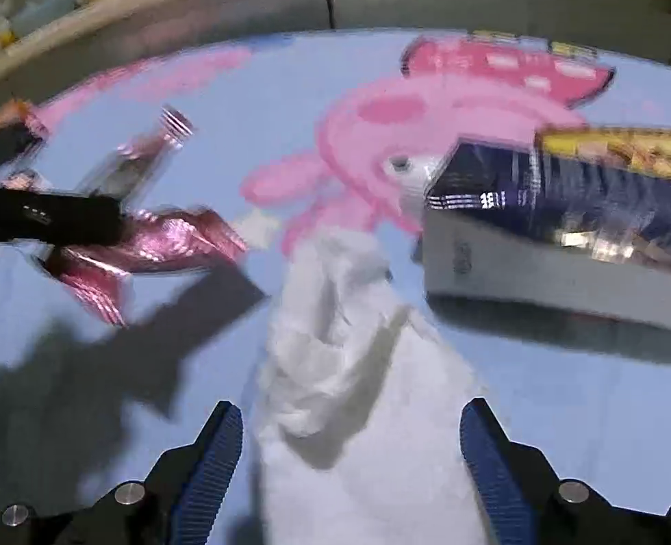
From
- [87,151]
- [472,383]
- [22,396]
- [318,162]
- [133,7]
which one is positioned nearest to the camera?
[472,383]

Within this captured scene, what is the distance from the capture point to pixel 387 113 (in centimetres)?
26.7

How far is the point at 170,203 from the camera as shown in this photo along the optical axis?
0.238 m

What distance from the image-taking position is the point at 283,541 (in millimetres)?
106

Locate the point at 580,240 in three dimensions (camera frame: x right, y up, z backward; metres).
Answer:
(0.078, 0.012, -0.118)

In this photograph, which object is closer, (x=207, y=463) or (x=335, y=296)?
(x=207, y=463)

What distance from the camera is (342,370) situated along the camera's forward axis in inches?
4.55

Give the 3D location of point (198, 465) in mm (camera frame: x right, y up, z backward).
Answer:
(-30, -40, -79)

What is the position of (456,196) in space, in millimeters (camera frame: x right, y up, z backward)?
(39, 25, -132)

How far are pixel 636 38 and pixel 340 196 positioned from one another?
0.908 metres

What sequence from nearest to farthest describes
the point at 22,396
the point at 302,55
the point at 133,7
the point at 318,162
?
the point at 22,396
the point at 318,162
the point at 302,55
the point at 133,7

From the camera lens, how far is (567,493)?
62 millimetres

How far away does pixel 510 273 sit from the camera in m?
0.137

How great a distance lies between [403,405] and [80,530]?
3.65 inches

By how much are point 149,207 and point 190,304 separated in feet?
0.311

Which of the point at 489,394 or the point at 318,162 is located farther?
the point at 318,162

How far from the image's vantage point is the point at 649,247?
0.357 feet

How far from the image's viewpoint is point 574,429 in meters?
0.114

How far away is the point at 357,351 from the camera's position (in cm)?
11.8

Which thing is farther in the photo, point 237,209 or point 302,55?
point 302,55

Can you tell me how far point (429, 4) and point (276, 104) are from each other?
0.556 metres

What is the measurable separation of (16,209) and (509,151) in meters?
0.166

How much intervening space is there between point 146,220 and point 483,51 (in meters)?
0.350
